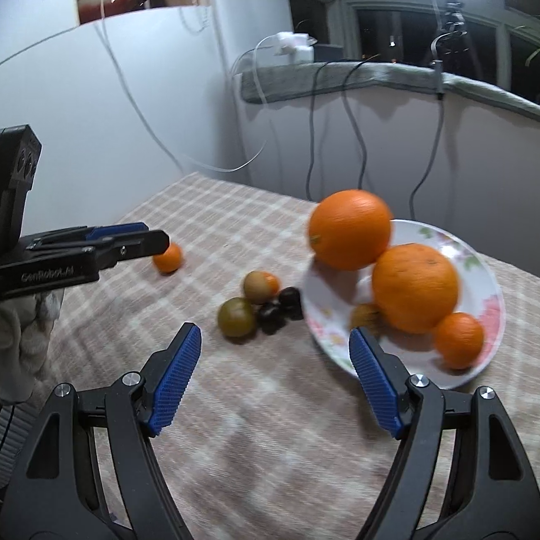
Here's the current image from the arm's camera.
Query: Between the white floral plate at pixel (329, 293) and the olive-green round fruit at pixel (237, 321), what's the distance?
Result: 7.8 centimetres
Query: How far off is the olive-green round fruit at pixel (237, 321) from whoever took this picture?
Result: 19.9 centimetres
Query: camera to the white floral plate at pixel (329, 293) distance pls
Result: 20.6 centimetres
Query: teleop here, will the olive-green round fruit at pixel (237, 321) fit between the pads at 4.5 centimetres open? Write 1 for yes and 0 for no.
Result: 1
